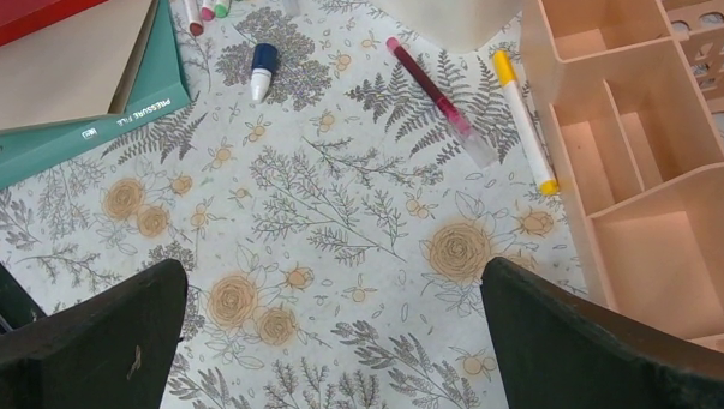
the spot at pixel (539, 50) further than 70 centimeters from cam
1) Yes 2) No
2)
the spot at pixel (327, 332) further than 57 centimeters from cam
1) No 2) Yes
1)
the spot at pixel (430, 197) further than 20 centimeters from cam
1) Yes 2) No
1)
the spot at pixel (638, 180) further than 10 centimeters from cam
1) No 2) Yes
2)
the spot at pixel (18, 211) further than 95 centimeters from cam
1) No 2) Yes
1)
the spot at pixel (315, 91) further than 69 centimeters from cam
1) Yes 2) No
2)
